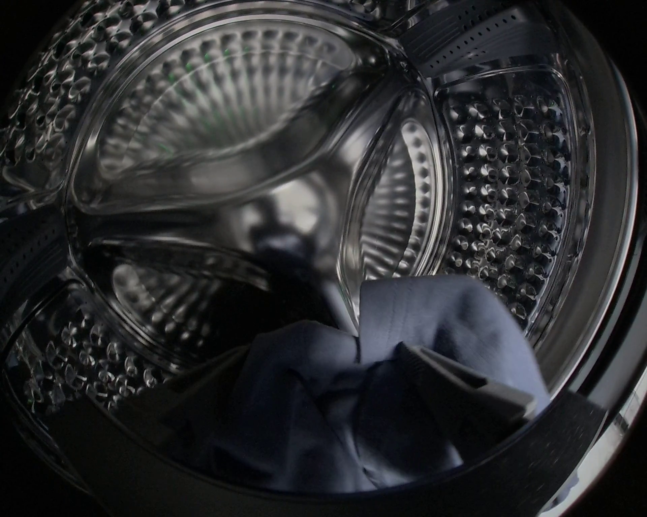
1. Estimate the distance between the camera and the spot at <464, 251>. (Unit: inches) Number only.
9.1
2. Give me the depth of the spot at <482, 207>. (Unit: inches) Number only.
7.6
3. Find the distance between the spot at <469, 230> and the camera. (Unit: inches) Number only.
8.6
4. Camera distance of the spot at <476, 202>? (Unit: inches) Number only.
7.8
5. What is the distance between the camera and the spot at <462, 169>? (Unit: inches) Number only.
7.9
